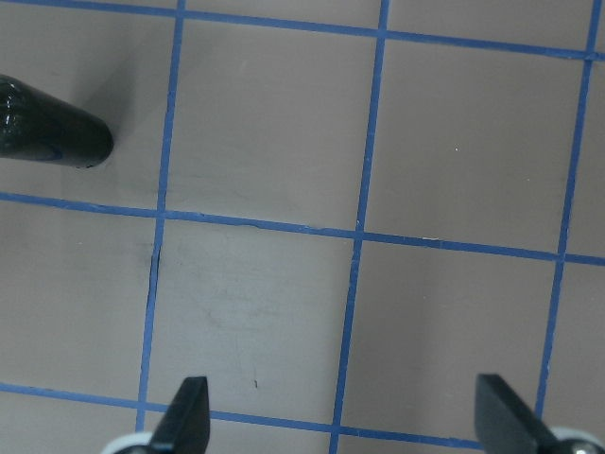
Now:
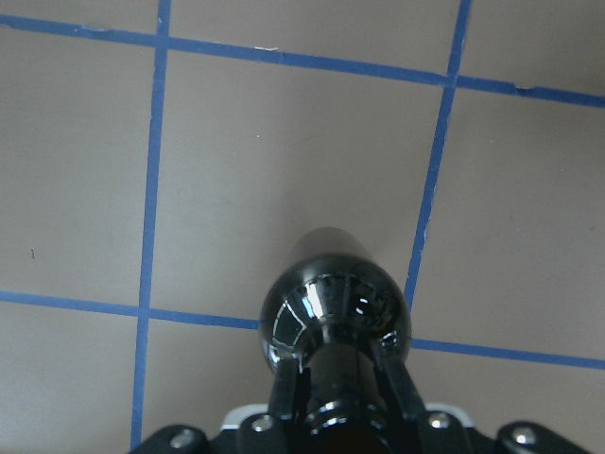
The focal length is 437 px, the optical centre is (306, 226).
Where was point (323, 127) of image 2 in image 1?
[471, 290]
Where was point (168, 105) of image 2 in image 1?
[361, 277]
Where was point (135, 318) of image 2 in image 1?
[328, 433]
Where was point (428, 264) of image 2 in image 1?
[552, 389]
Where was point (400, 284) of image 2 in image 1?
[531, 405]
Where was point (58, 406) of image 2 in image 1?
out of view
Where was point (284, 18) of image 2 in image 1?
[443, 219]
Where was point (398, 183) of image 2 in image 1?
[526, 329]
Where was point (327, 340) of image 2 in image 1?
out of view
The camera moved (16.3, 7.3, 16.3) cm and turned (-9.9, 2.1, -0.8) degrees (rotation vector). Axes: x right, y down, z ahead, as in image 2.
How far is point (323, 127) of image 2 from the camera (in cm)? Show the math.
In image 1: (471, 290)
Lens distortion: small
With the camera's turn undone = (471, 290) rotated by (9.9, -2.1, 0.8) degrees = (451, 216)
Disparity in x = 451 - 323 = 128 px
Pixels from centre = 451 - 306 = 145 px
Depth = (focal length · move right - pixels from centre · move ahead) / disparity = (437 · 16.3 - 145 · 16.3) / 128 = (7123.1 - 2363.5) / 128 = 4759.6 / 128 = 37.2 cm
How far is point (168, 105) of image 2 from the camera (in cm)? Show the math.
In image 1: (361, 277)
Lens distortion: small
With the camera's turn undone = (361, 277) rotated by (9.9, -2.1, 0.8) degrees = (344, 202)
Disparity in x = 344 - 168 = 176 px
Pixels from centre = 344 - 306 = 38 px
Depth = (focal length · move right - pixels from centre · move ahead) / disparity = (437 · 16.3 - 38 · 16.3) / 176 = (7123.1 - 619.4) / 176 = 6503.7 / 176 = 37.0 cm
